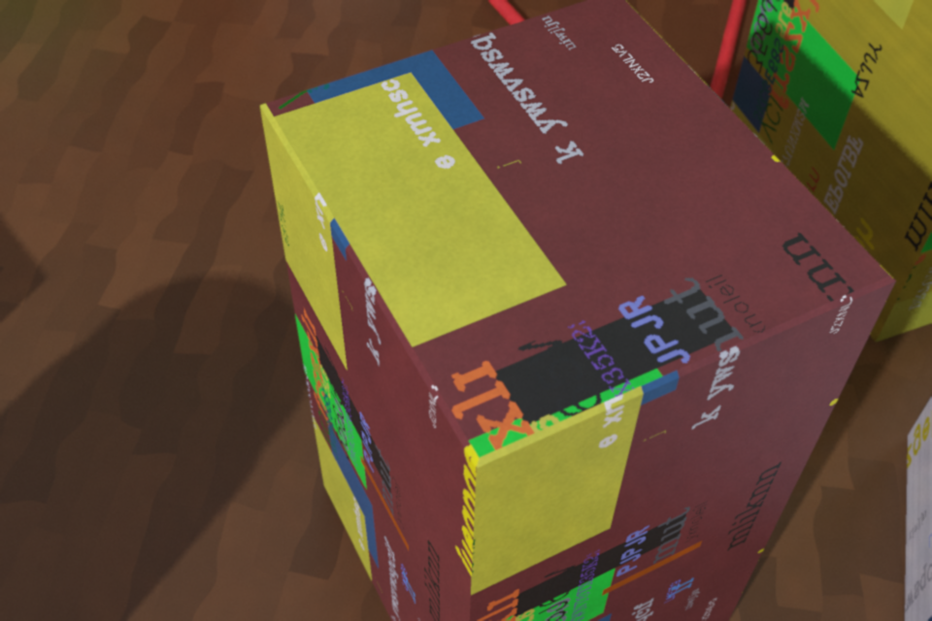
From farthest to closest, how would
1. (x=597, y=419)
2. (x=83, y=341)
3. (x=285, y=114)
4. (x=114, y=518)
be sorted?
(x=83, y=341) > (x=114, y=518) > (x=285, y=114) > (x=597, y=419)

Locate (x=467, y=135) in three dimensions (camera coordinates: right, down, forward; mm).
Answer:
(0, -28, 185)

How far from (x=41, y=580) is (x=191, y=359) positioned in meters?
0.071

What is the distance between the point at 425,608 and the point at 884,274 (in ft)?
0.354

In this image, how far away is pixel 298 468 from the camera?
0.295 meters

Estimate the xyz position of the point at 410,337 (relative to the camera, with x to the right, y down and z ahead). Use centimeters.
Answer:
(-0.8, 0.4, 16.0)

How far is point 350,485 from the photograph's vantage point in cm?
25.0

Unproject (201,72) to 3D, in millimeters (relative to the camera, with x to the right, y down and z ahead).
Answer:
(-91, -82, 389)

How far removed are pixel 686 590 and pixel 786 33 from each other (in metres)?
0.166

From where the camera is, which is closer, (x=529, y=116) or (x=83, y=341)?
(x=529, y=116)

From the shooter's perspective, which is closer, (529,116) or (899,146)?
(529,116)

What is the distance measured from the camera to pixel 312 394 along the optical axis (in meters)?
0.253

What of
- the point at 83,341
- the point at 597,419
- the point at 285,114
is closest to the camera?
the point at 597,419

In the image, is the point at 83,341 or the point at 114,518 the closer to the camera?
the point at 114,518

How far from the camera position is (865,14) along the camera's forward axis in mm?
285

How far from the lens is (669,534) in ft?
0.665

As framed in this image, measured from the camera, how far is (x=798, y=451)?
203 mm

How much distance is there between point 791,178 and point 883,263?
141 mm

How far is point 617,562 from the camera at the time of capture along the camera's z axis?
0.658 ft

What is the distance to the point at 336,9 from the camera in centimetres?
41.2

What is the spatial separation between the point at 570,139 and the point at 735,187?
2.7 cm

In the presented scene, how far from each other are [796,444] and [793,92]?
155mm

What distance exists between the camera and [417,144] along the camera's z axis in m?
0.184
